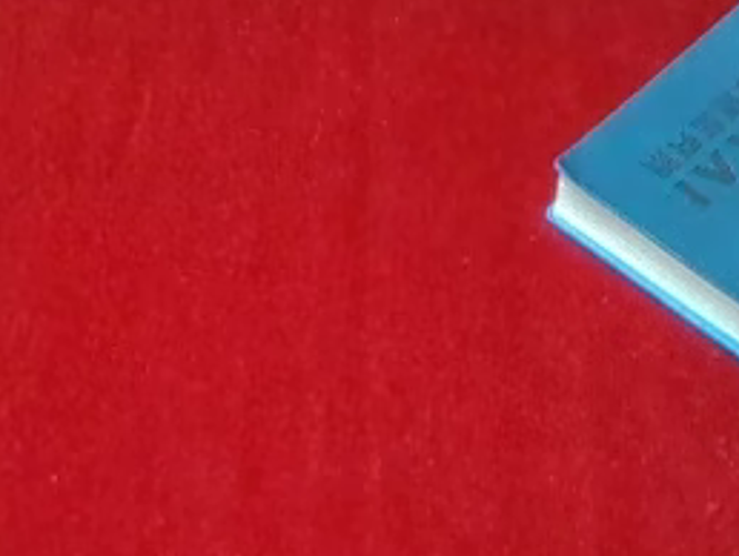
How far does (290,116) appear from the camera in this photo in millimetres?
440

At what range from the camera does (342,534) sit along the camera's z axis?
1.226 feet

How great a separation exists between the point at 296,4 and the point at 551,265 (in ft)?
0.338

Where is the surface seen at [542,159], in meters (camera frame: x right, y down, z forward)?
(0.042, -0.029, 0.435)

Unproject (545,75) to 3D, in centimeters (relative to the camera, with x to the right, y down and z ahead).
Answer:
(4.4, -5.1, 45.0)

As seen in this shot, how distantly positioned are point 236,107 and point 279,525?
0.119m

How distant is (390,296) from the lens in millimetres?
410

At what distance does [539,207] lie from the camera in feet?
1.397

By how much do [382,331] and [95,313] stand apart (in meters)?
0.067

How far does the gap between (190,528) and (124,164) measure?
0.103m

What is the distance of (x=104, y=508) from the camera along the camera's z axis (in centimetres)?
37.5

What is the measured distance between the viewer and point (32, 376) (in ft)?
1.292

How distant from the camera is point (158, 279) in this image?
411mm

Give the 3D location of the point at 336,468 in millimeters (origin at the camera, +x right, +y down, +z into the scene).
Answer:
(-7, 42, 383)

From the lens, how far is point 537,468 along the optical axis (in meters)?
0.385

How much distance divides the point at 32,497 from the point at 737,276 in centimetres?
16.3

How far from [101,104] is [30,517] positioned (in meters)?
0.118

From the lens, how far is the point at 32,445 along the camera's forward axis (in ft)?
1.258
